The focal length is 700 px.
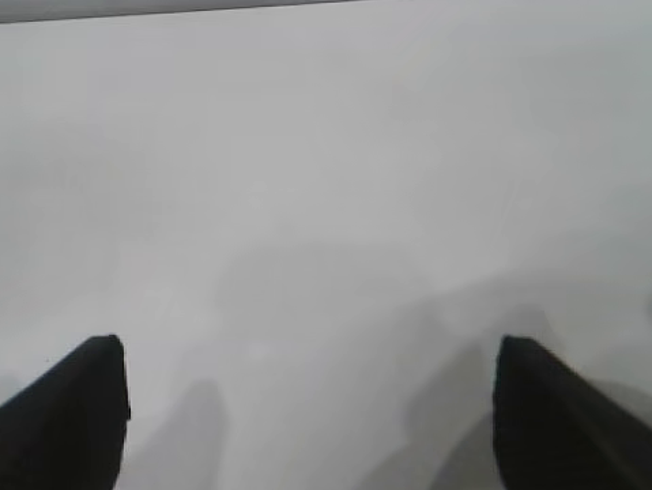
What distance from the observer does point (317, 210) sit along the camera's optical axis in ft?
1.033

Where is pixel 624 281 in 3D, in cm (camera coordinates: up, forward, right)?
(-1.9, 37.6, 15.7)

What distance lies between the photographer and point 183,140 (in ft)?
0.979

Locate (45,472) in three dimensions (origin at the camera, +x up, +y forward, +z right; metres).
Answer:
(-0.029, 0.090, -0.035)

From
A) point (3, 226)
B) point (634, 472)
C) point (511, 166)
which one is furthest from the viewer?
point (511, 166)

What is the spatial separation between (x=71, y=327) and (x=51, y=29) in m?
0.129

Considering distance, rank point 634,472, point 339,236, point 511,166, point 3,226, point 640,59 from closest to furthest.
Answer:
point 634,472
point 3,226
point 339,236
point 511,166
point 640,59

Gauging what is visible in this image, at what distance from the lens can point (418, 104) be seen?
36.5 centimetres

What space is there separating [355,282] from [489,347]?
7.1cm

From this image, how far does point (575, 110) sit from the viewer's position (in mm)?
414

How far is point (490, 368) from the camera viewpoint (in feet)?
1.061

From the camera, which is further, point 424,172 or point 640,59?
point 640,59

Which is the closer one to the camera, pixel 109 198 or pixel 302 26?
pixel 109 198

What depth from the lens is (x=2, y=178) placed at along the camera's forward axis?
261 millimetres

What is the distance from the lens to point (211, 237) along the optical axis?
11.35 inches

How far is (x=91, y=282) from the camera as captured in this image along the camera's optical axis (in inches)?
10.28

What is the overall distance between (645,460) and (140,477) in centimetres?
20.0

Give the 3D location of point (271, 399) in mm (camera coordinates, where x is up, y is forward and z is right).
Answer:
(-60, 275, -21)

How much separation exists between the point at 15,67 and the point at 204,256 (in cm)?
10.7

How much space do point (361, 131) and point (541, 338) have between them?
0.132 m

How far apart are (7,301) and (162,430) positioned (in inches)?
2.80

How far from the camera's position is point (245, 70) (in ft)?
1.069

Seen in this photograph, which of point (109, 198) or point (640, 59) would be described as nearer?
point (109, 198)
